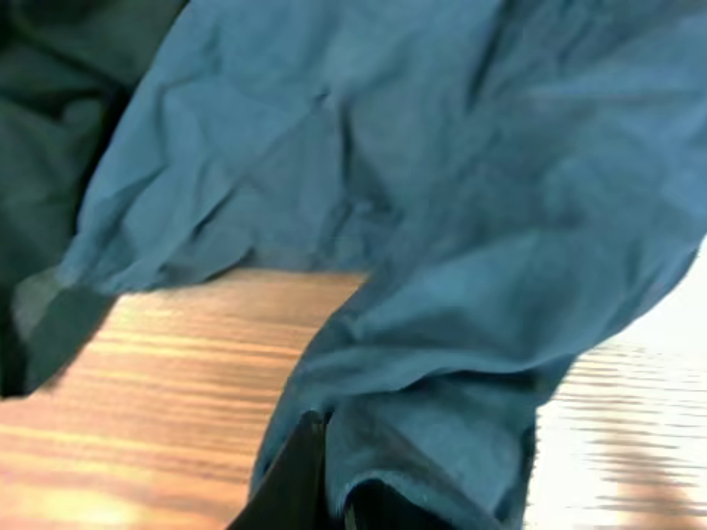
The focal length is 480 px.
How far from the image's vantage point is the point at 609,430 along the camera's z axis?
338mm

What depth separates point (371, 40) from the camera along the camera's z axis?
0.26 m

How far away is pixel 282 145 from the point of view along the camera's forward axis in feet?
0.87

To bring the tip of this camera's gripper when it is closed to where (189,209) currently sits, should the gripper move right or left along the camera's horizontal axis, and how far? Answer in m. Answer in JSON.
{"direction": "left", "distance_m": 0.085}

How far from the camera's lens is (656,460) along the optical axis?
34.7cm

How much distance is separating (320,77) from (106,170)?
0.12 m

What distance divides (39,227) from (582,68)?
0.29m

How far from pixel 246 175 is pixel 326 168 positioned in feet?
0.15

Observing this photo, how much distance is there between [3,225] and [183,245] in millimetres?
88

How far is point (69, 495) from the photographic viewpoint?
1.001 feet

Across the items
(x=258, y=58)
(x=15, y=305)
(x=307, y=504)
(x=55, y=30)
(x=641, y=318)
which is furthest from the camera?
(x=641, y=318)

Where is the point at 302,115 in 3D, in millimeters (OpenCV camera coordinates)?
(-28, -83, 263)

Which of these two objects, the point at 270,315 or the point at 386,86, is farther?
the point at 270,315

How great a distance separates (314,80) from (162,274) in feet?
0.46

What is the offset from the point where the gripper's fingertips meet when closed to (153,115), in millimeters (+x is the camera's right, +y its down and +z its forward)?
(-94, -108, 137)

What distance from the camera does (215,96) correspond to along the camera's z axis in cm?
24.7

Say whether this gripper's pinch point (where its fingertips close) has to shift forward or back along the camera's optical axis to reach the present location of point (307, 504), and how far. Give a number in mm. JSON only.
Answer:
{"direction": "back", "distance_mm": 35}

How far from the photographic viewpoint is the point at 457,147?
27.6cm

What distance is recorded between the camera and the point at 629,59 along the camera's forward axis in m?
0.26

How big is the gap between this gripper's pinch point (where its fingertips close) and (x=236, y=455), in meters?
0.25

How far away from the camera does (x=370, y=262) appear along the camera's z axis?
0.957 ft

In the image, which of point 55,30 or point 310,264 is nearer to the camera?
point 55,30

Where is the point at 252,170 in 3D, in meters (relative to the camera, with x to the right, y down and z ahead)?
(-0.056, -0.052, 0.263)

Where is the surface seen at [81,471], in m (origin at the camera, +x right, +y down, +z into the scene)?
(-0.178, 0.135, 0.303)

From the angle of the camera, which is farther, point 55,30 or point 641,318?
point 641,318

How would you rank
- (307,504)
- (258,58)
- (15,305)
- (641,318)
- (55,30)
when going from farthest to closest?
(641,318) → (15,305) → (258,58) → (55,30) → (307,504)

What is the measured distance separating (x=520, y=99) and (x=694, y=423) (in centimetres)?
26.5
